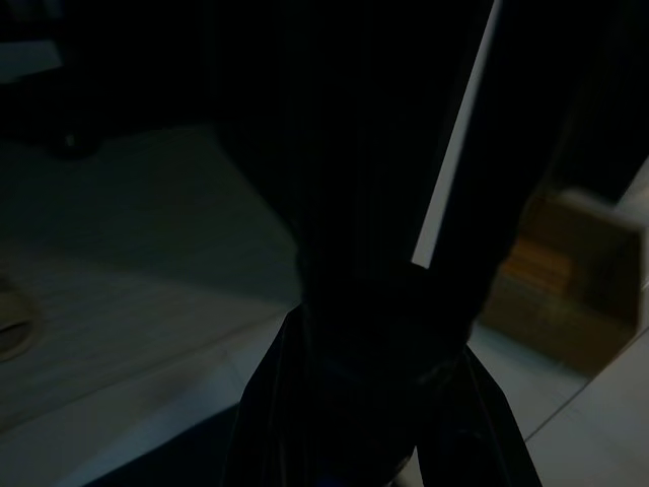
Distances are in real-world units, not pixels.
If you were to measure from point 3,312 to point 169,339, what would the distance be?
1.076 feet

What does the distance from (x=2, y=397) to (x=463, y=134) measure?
98.7cm

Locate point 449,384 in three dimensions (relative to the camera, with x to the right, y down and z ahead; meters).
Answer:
(0.021, 0.024, 0.069)

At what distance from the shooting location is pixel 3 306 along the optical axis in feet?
2.702

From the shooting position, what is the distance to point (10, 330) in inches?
32.45

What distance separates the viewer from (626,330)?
2.570ft

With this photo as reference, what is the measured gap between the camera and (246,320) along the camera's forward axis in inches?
36.05

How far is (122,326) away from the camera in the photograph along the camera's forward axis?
2.866ft

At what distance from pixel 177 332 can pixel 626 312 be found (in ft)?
3.152

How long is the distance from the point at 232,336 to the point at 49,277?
0.467 metres

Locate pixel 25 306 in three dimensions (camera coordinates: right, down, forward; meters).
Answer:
(-0.623, 0.135, 0.846)

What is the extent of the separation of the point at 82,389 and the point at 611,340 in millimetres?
1038

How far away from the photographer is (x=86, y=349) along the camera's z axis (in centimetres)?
83.3

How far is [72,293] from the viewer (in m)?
0.923

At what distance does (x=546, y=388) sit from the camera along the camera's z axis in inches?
34.03

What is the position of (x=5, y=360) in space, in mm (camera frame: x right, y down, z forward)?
(-633, 235, 807)

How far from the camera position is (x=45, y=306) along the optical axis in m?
0.891

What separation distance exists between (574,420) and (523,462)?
94.5 cm
